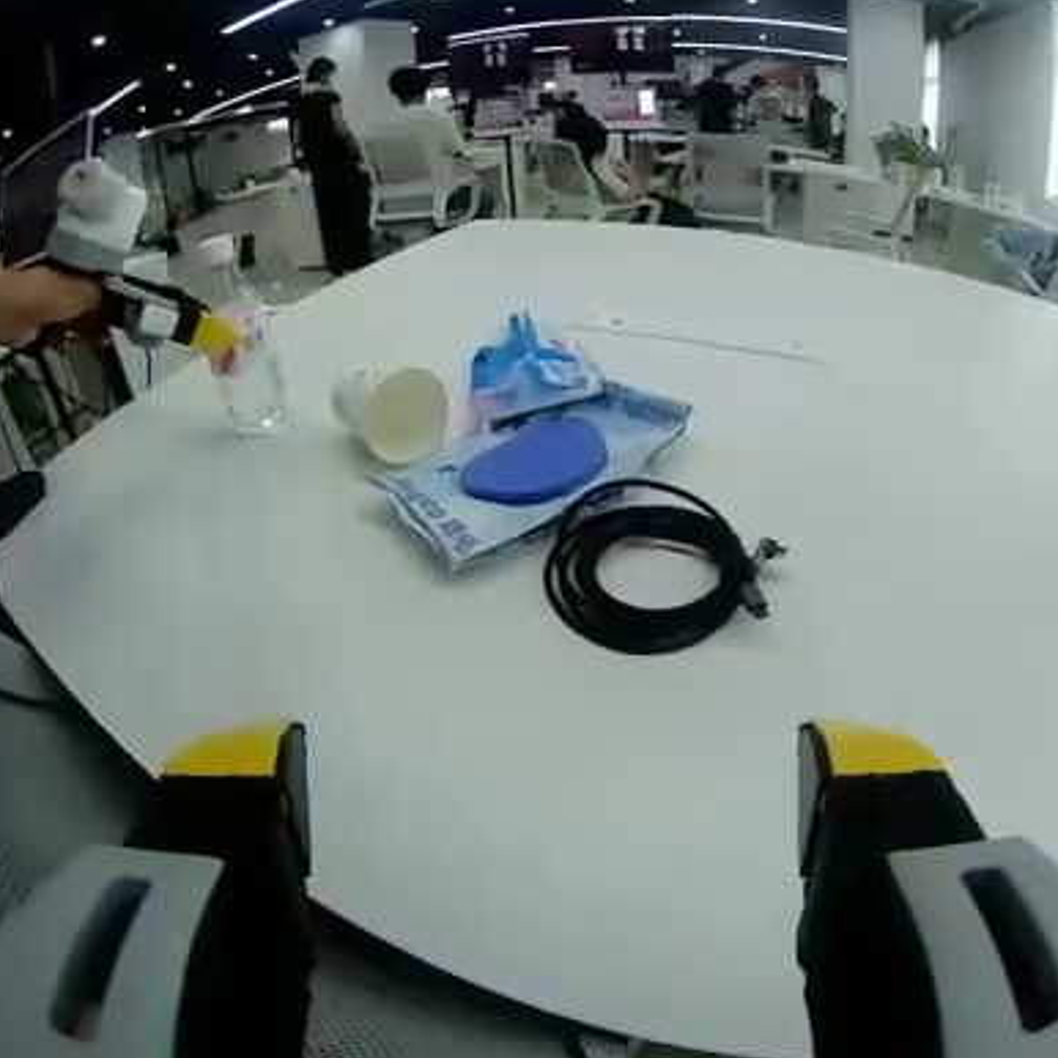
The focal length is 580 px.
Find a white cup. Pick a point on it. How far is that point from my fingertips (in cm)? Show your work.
Where the fingertips would meet: pixel (597, 717), depth ≈ 12.8 cm
White cup: pixel (396, 409), depth ≈ 39.8 cm
Forward = object depth - fingertip depth = 39.8 - 12.8 = 27.0 cm
Right of the fingertips ≈ -12.0 cm
Down from the fingertips ≈ -10.6 cm
Distance = √(forward² + right² + down²) = √(27.0² + (-12.0)² + (-10.6)²) = 31.4 cm
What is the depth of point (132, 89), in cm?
365.9
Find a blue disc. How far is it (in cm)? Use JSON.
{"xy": [549, 459], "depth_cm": 38.8}
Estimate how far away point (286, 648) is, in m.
0.280
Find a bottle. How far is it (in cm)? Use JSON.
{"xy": [250, 376], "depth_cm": 44.1}
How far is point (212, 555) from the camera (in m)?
0.343
